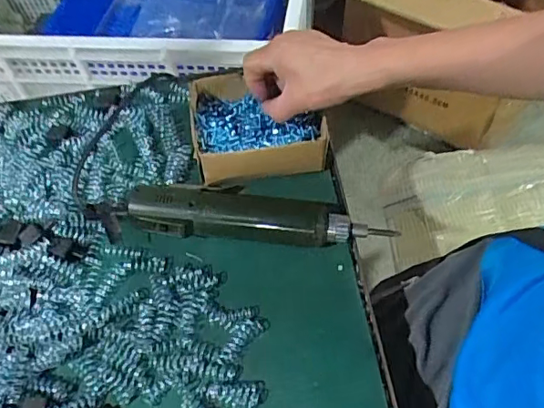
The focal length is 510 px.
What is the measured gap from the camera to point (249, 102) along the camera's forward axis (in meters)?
0.526

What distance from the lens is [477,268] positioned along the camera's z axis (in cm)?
48.0

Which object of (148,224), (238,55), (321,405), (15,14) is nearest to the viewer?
(321,405)

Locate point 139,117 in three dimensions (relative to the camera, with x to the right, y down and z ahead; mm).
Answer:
(-142, -94, 550)

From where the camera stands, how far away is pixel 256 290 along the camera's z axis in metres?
0.457

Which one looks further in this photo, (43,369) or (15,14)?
(15,14)

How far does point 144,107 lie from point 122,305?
0.222 meters

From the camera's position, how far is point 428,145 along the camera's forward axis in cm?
136.6

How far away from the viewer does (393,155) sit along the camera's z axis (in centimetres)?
132.8

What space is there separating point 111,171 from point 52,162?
62 millimetres

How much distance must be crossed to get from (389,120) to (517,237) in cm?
94.7

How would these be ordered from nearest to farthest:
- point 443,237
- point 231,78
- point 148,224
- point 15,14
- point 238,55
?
point 148,224 < point 231,78 < point 443,237 < point 238,55 < point 15,14

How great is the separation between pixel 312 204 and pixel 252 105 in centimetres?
12.2

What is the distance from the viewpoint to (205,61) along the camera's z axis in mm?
834

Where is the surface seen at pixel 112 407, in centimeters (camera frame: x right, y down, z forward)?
(-12.9, 16.4, 41.2)

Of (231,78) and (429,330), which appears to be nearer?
(429,330)

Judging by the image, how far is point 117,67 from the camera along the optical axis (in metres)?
0.863

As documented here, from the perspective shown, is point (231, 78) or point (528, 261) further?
point (231, 78)

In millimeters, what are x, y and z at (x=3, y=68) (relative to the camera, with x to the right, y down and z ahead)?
(-464, -233, 879)

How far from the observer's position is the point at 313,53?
44.5cm

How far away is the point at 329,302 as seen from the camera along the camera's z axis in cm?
45.2

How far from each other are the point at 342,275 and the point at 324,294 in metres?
0.024

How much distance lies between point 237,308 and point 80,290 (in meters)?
0.141
